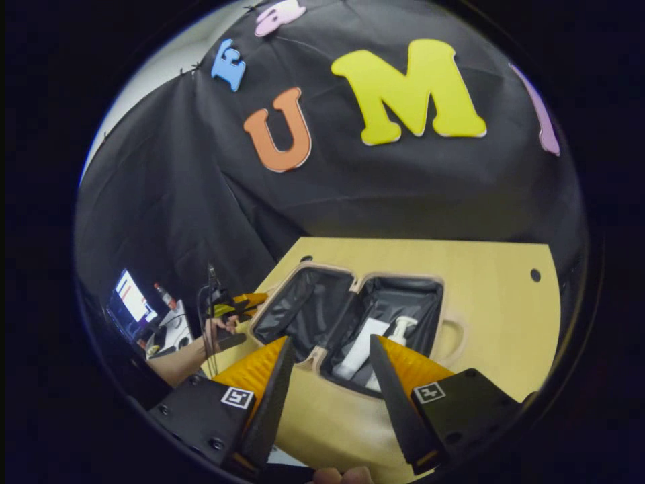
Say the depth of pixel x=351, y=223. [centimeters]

82.9 cm.

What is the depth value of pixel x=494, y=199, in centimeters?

51.1 cm.

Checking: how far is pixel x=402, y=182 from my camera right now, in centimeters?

63.3 cm.

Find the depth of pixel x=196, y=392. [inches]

2.3 in.

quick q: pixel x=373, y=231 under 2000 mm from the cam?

Yep.

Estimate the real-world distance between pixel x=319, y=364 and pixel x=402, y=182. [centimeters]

61.1 cm.

